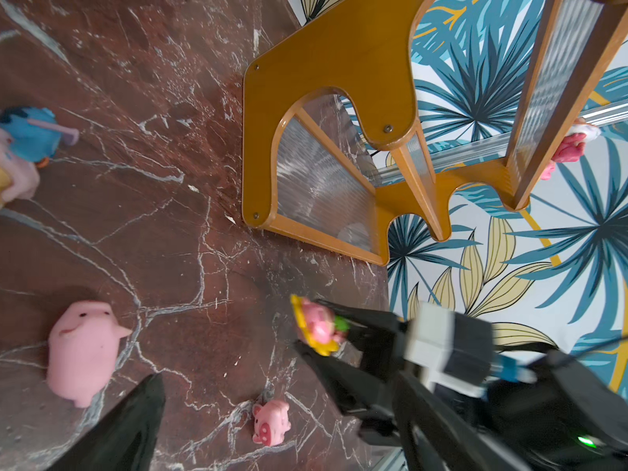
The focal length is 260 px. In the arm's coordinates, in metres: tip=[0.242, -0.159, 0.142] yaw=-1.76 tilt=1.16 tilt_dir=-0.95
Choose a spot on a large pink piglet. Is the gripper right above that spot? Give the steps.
Large pink piglet: at (81, 350)
Going straight down, the gripper lands at: (117, 356)
Error right in the picture ≈ -0.020 m
Error up in the picture ≈ 0.005 m
Picture right, in the arm's axes = (cos(yaw), sin(yaw)) = (cos(-1.76), sin(-1.76)) = (-0.188, -0.982)
Picture up, in the arm's axes = (-sin(yaw), cos(yaw)) = (0.982, -0.188)
Move = error right × picture right + error up × picture up = -0.020 × (-0.188, -0.982) + 0.005 × (0.982, -0.188) = (0.009, 0.019) m
Goal = tip + move = (0.242, -0.159) + (0.009, 0.019) = (0.251, -0.140) m
Length of the move = √(0.009² + 0.019²) = 0.021 m
Lined up (within 0.02 m)? 0.021 ≥ 0.02, so no
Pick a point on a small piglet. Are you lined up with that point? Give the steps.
Small piglet: at (271, 422)
Going straight down, the gripper lands at: (117, 356)
Error right in the picture ≈ 0.141 m
Error up in the picture ≈ -0.071 m
Picture right, in the arm's axes = (cos(yaw), sin(yaw)) = (cos(-1.76), sin(-1.76)) = (-0.188, -0.982)
Picture up, in the arm's axes = (-sin(yaw), cos(yaw)) = (0.982, -0.188)
Move = error right × picture right + error up × picture up = 0.141 × (-0.188, -0.982) + (-0.071) × (0.982, -0.188) = (-0.096, -0.125) m
Goal = tip + move = (0.242, -0.159) + (-0.096, -0.125) = (0.146, -0.284) m
Length of the move = √((-0.096)² + (-0.125)²) = 0.158 m
Lined up (within 0.02 m)? 0.158 ≥ 0.02, so no
